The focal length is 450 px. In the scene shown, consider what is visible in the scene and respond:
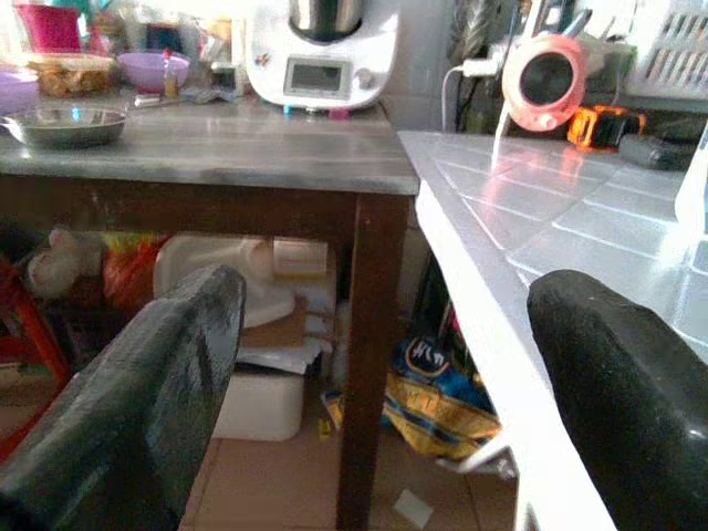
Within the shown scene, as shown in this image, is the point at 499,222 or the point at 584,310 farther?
the point at 499,222

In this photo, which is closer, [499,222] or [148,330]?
[148,330]

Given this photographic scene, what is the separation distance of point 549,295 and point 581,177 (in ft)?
1.833

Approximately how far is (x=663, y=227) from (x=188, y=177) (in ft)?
1.580

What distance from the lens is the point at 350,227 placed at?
21.93 inches

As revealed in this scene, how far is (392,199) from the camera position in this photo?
52.7 centimetres

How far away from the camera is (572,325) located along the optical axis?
0.082 m

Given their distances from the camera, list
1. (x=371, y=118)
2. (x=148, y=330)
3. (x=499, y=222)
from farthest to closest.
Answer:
(x=371, y=118), (x=499, y=222), (x=148, y=330)

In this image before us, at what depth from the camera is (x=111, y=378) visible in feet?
0.198

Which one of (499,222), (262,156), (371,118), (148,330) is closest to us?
(148,330)

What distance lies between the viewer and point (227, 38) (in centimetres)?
100.5

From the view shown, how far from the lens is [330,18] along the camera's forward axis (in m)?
0.841

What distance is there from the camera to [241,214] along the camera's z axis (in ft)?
1.788

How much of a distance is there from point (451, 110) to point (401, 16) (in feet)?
0.935

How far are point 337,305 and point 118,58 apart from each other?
0.714 meters

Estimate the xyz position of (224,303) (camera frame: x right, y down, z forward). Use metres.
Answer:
(-0.025, 0.009, 0.088)

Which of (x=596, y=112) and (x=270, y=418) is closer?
(x=596, y=112)

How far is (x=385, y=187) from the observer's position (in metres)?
0.503

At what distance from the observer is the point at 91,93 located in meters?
0.868

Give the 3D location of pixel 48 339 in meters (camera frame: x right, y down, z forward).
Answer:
(-0.636, 0.168, 0.932)

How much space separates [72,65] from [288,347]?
2.185 ft

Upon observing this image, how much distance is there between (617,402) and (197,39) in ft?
3.812

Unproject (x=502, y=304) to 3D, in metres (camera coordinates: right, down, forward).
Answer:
(0.091, 0.028, 0.269)
